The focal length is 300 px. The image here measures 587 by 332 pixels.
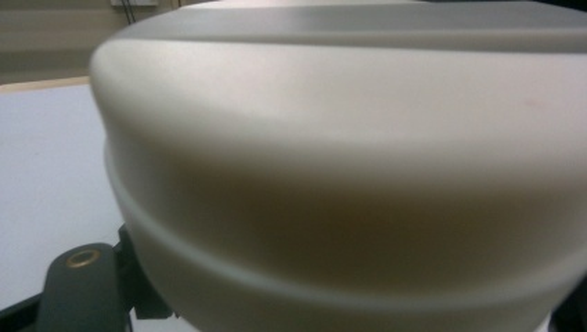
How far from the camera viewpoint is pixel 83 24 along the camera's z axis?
1116mm

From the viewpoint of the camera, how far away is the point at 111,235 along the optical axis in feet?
0.569

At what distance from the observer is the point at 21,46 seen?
3.436 ft

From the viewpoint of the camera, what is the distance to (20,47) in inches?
41.23

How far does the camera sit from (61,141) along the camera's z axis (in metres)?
0.248

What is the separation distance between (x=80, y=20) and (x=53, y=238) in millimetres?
1283

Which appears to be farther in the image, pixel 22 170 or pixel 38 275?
pixel 22 170

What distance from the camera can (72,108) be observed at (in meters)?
0.294

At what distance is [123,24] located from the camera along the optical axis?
118.9 cm

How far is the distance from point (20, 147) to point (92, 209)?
0.367 ft

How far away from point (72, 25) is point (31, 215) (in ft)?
4.120

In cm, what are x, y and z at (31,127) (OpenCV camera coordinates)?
(-23.0, -3.4, 26.1)

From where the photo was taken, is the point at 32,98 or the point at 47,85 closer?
the point at 32,98

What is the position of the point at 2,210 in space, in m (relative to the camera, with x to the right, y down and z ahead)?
(-0.179, 0.028, 0.184)

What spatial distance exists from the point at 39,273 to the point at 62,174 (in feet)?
0.284

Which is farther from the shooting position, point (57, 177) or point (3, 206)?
point (57, 177)

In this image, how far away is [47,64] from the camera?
111.3cm

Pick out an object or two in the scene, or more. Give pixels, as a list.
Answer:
- container (346,172)
